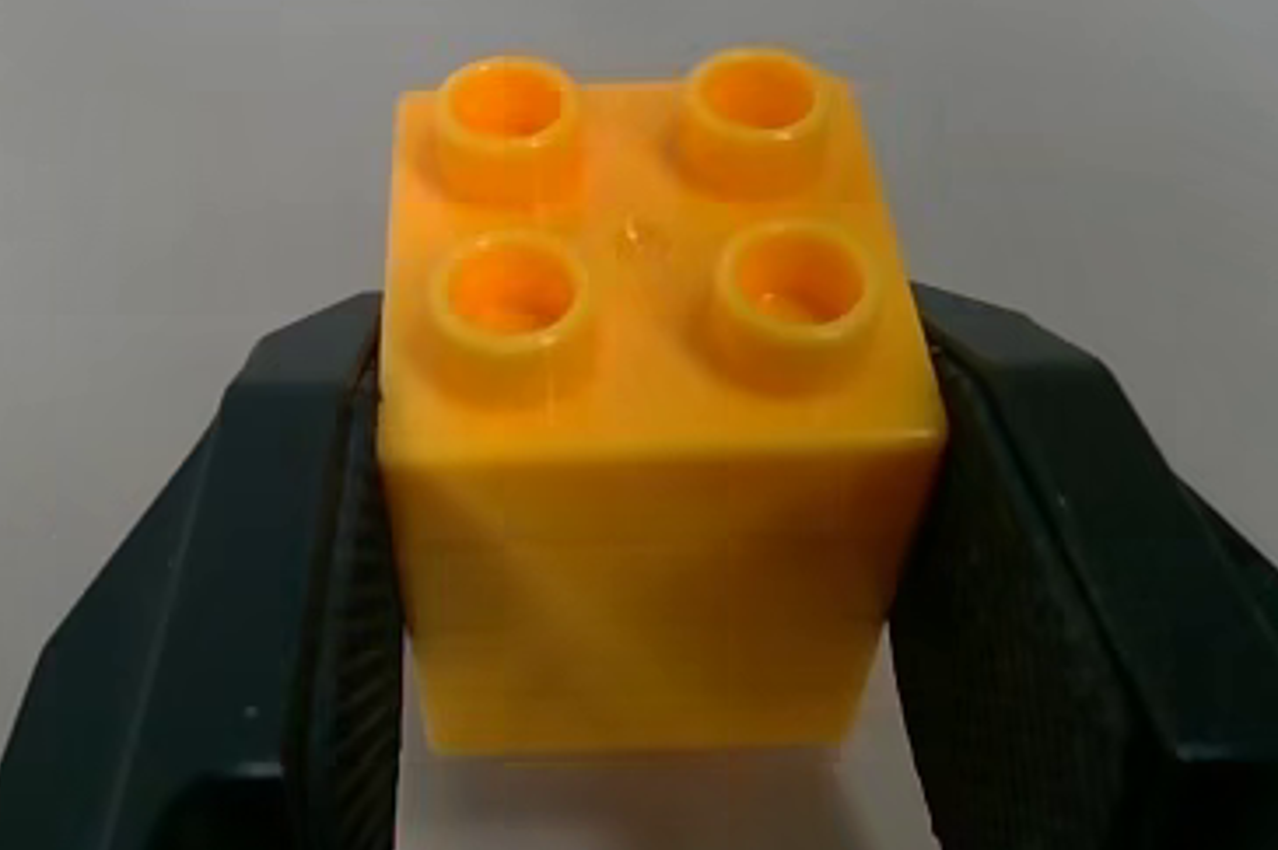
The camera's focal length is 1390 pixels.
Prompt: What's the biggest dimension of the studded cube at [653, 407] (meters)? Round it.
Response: About 0.05 m.

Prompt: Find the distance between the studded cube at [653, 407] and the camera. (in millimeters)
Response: About 76 mm.

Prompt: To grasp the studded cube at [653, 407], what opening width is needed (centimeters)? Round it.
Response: About 3 cm.

